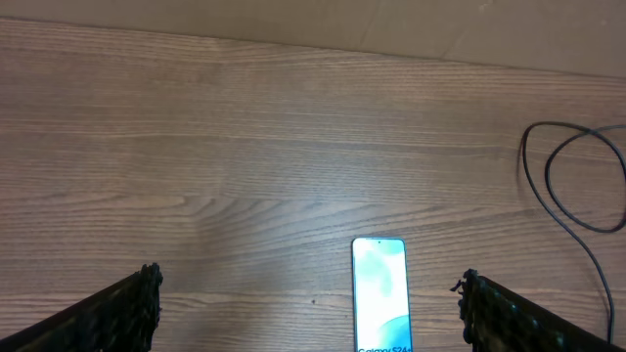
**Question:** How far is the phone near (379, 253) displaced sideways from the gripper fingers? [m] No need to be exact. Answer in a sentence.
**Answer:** Lining my fingers up with the phone near (379, 253) takes a sideways move of 0.09 m right.

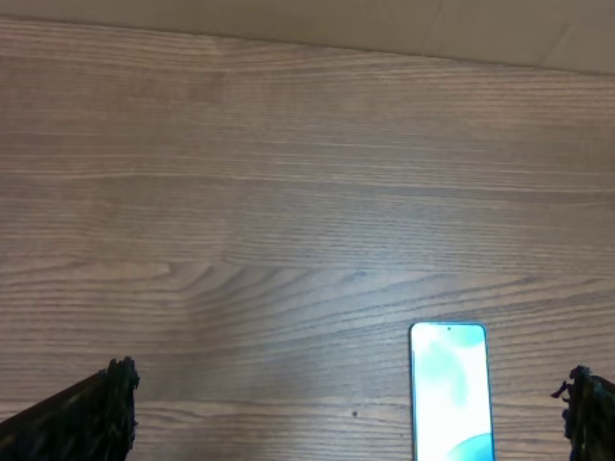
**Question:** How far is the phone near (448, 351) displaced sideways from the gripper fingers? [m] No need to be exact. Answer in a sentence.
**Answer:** Lining my fingers up with the phone near (448, 351) takes a sideways move of 0.09 m right.

